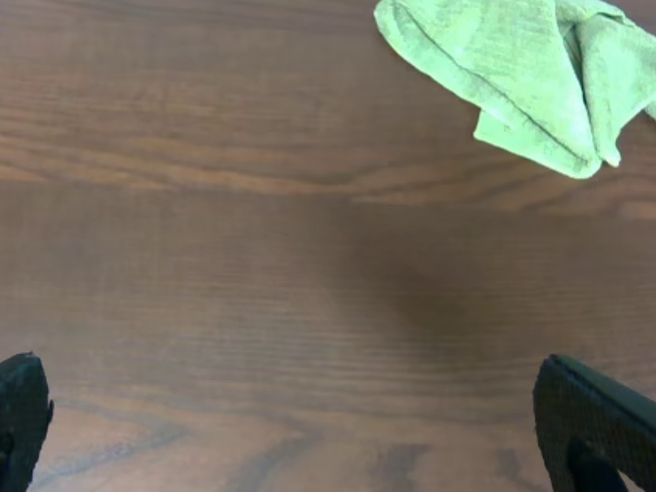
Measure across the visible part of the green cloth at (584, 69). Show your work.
True size ≈ 16.0 cm
Edge pixels: (527, 158), (621, 12)
Size in pixels = √((621 − 527)² + (158 − 12)²) = 174 px
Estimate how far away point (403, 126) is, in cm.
45.0
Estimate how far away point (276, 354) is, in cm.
35.3
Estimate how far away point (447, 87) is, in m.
0.471
